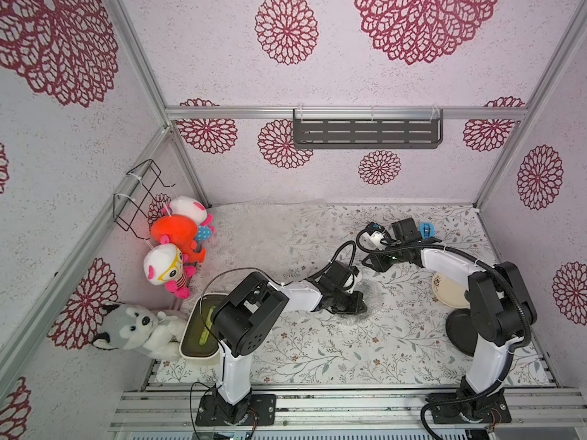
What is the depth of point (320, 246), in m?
1.11
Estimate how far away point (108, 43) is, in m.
0.73
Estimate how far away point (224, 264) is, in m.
1.05
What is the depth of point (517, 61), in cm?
84.8
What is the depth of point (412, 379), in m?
0.81
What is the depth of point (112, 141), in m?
0.74
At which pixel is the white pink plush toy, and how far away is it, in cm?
(190, 207), 96.1 cm
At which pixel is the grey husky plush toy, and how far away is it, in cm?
(158, 335), 77.2 cm
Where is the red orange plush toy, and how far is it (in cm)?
(177, 230), 89.8 cm
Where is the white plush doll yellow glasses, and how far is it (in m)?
(163, 264), 0.814 m
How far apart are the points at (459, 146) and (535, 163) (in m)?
0.25
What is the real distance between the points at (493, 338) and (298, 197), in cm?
92.7
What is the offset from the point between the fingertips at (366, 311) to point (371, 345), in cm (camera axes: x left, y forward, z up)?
-0.8, -5.6, -8.9
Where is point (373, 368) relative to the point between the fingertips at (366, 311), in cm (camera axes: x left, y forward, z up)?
-0.8, -9.6, -13.7
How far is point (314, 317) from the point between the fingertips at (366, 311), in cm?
16.9
